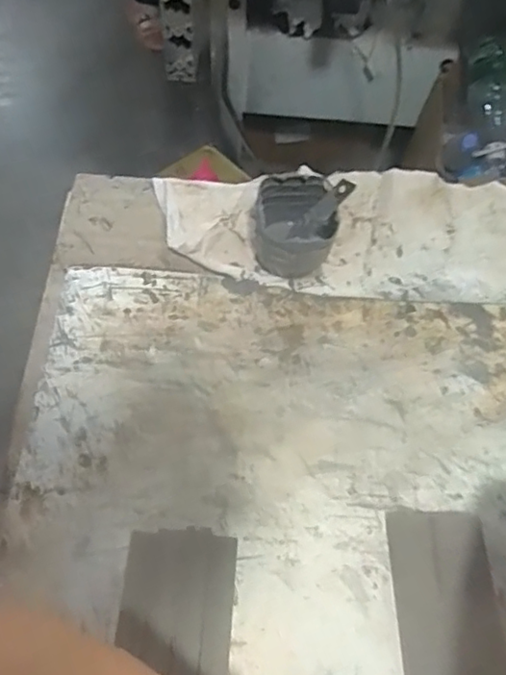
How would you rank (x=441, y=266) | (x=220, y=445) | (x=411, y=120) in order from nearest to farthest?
(x=220, y=445) → (x=441, y=266) → (x=411, y=120)

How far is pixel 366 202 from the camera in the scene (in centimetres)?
54.9

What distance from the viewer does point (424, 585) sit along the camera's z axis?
382 millimetres

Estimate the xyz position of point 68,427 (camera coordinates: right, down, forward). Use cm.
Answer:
(-13.4, 6.6, 42.7)

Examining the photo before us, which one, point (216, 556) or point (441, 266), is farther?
point (441, 266)

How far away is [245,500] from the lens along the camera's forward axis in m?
0.409

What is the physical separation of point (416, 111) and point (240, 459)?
1.264 meters

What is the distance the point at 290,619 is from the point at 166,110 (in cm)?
187.1

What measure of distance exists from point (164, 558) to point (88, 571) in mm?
86

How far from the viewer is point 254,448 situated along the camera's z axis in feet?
1.406

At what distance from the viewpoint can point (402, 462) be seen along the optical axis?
430 millimetres

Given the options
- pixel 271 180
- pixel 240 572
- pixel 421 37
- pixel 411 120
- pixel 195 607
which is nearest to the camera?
pixel 195 607

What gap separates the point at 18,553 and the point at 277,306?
26.6 centimetres

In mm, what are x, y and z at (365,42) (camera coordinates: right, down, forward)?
(240, -630, 1317)

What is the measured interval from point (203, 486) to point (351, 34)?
1196 millimetres

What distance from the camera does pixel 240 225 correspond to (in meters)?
0.539

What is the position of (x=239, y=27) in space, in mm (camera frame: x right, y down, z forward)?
(-30, -649, 1287)

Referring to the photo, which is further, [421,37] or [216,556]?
[421,37]

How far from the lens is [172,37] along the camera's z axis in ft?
3.420

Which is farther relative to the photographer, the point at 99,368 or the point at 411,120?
the point at 411,120

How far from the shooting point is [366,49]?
131.8 cm

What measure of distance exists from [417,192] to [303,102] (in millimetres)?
1000

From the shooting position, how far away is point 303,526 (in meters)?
0.401
